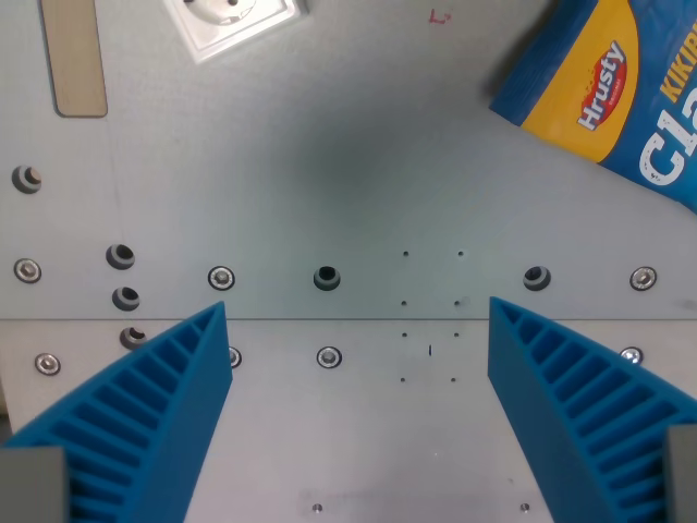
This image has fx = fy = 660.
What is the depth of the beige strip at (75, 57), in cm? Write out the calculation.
Actual size ≈ 3.1 cm
Edges: (50, 61), (99, 55)
Size in pixels = √((99 − 50)² + (61 − 55)²) = 49 px
Depth = focal length × actual size ÷ size in pixels = 660 × 3.1 ÷ 49 = 41.8 cm
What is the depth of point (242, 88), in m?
0.419
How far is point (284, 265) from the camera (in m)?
0.470
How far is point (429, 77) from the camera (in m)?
0.417
